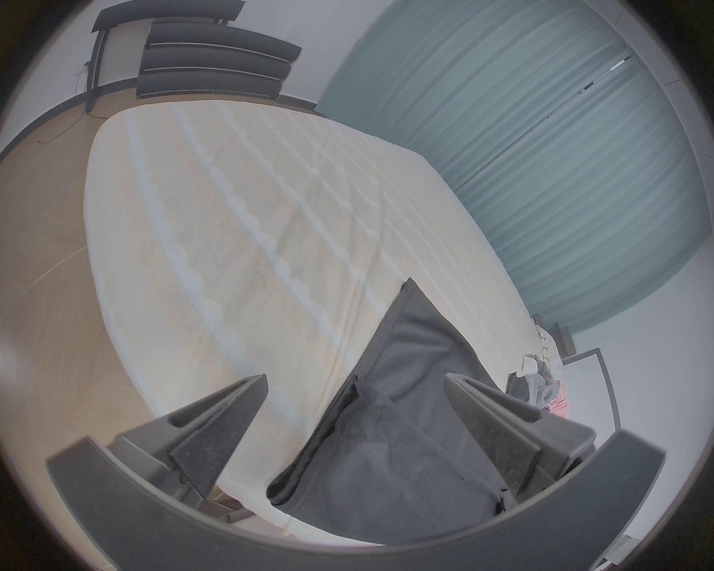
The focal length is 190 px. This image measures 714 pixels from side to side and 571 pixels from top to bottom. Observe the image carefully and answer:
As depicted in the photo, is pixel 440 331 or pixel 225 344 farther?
pixel 440 331

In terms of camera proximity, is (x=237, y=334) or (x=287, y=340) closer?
(x=237, y=334)

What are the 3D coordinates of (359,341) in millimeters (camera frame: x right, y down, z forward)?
(4, 59, 197)

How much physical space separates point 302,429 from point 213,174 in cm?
27.3

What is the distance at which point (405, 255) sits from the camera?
0.327 meters

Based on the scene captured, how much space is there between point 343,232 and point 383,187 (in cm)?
23.1

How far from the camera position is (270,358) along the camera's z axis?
13.9cm

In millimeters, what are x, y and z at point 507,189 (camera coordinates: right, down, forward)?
(1097, -695, 1083)

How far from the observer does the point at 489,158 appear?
1.056 m

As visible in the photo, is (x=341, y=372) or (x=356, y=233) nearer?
(x=341, y=372)

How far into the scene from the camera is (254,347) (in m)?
0.135

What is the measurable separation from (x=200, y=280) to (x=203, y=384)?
7.9 centimetres

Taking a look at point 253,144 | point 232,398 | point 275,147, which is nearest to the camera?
point 232,398

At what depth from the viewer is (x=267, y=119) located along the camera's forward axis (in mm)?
280

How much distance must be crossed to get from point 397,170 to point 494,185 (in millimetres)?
1107

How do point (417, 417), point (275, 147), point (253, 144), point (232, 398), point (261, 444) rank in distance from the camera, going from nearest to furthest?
point (232, 398) < point (261, 444) < point (417, 417) < point (253, 144) < point (275, 147)

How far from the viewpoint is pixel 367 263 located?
10.07 inches

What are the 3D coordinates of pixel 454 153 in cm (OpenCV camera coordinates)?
(74.3, -99.1, 117.4)

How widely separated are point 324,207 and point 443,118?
5.200 feet

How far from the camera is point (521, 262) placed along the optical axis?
1239 mm

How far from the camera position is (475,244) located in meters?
0.741

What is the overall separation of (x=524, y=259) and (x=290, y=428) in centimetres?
179.0

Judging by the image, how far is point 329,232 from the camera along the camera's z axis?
0.787 ft
